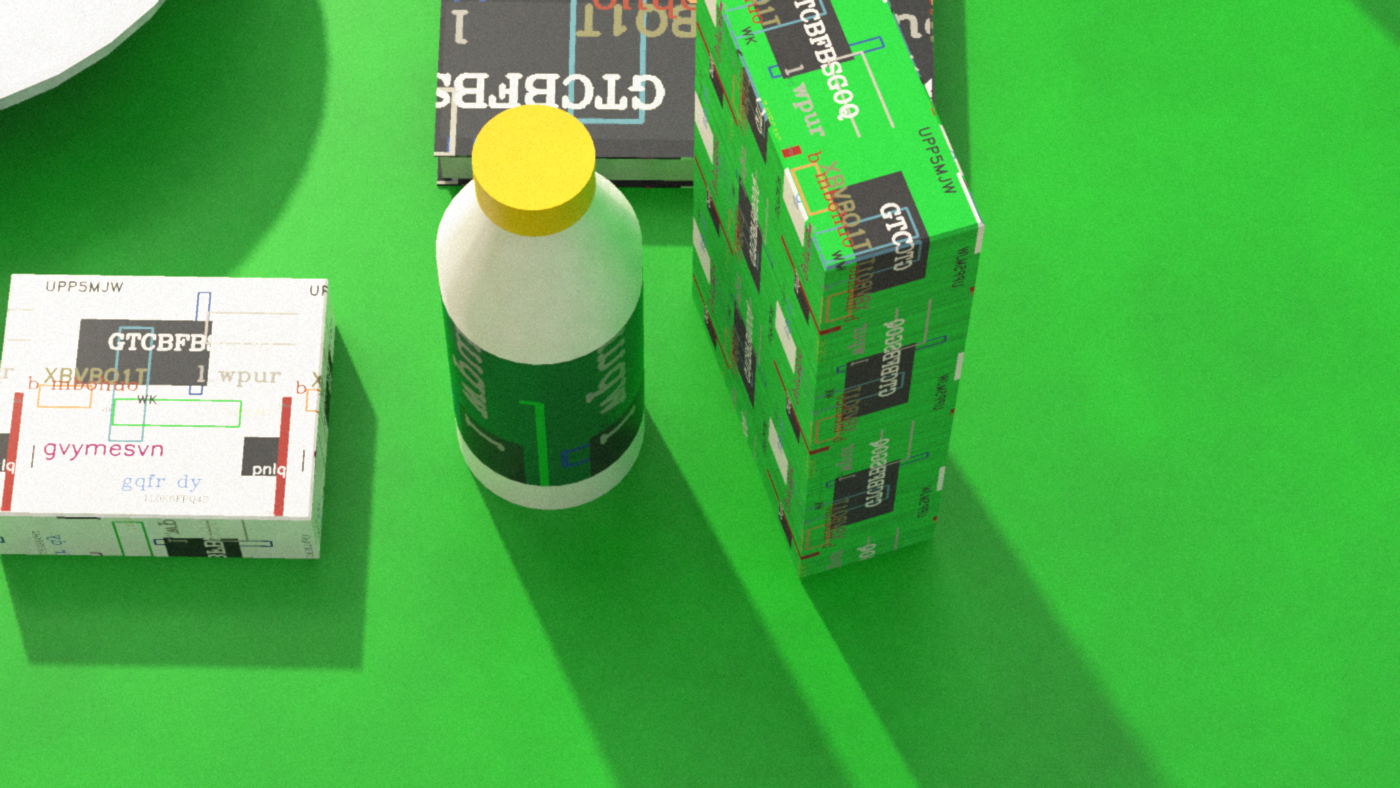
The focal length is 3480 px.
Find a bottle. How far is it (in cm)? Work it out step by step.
Pixel: (543, 314)
Opposite edges: (443, 312), (642, 300)
Size in the image = √((642 - 443)² + (312 - 300)²) = 199 px
True size ≈ 5.1 cm
Depth = focal length · true size / size in the image = 3480 · 5.1 / 199 = 89.2 cm
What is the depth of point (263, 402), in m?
0.949
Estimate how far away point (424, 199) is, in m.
1.009
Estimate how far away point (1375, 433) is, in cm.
97.7
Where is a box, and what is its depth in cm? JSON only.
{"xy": [831, 266], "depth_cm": 80.0}
